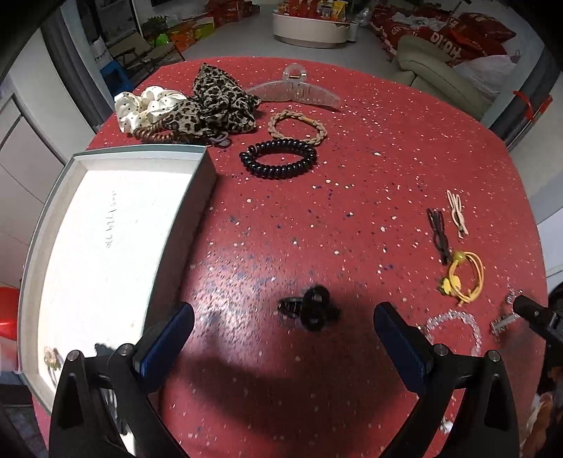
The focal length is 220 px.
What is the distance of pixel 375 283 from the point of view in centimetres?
14.8

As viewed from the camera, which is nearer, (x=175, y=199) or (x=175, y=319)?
(x=175, y=319)

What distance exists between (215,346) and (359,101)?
31.0cm

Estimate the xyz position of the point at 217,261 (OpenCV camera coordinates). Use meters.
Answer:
(-0.048, 0.015, 0.150)

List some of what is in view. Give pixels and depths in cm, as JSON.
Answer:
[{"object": "grey tray", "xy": [208, 169], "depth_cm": 15.1}, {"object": "red speckled tabletop", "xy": [352, 183], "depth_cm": 17.9}]

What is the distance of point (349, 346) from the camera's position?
132mm

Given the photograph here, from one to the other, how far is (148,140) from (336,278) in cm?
23.3

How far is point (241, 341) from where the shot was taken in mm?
132

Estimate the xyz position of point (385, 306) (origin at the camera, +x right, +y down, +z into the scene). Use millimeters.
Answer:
(52, 34, 99)

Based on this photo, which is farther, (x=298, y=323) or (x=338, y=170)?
(x=338, y=170)

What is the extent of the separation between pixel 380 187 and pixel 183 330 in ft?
0.613

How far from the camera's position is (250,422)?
110 mm

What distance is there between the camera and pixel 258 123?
0.203 m

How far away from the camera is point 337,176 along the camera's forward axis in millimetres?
180

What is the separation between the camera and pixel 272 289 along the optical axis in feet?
0.476

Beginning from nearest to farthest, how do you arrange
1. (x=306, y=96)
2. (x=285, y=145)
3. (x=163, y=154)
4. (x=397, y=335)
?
(x=397, y=335) < (x=163, y=154) < (x=285, y=145) < (x=306, y=96)

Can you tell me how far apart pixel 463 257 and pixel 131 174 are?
32.9cm

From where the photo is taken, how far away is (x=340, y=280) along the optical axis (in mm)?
149
